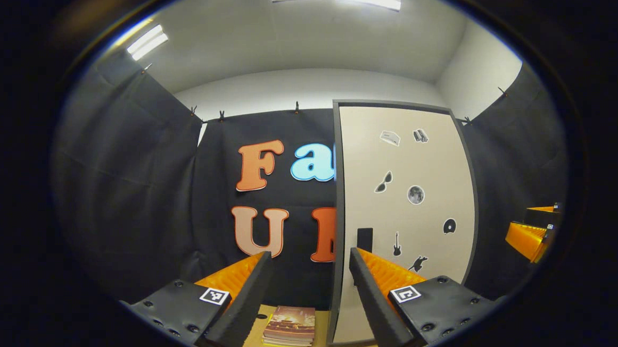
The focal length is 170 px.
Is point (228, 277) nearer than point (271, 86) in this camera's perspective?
Yes

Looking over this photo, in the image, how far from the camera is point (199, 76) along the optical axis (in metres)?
1.744

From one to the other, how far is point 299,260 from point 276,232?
0.654 feet

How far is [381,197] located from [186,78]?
297.1 cm

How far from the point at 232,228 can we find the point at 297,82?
2.065 metres

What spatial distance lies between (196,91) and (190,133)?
5.890 feet

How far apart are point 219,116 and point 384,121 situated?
114.4 cm

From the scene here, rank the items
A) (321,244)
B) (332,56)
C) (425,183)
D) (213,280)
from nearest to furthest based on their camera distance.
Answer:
(213,280) < (425,183) < (321,244) < (332,56)

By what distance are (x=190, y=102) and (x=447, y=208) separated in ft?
9.417

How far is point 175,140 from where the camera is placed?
28.80 inches

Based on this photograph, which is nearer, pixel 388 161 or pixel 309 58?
pixel 388 161

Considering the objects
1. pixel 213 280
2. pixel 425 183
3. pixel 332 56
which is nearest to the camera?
pixel 213 280

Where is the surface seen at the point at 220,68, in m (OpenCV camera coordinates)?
(-1.242, -1.686, 1.704)

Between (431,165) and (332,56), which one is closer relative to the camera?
(431,165)

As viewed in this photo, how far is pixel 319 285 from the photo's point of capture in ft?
2.206

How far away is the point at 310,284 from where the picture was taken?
681mm

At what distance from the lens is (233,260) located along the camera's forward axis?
772mm

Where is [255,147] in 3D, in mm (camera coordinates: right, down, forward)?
(-310, -173, 946)

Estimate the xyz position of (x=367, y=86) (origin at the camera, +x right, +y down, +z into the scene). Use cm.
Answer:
(77.2, -129.9, 187.6)

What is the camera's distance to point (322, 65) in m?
1.897

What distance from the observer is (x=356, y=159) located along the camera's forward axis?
367 mm

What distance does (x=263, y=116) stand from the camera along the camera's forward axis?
3.431 feet

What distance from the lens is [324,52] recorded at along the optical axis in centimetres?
162.6
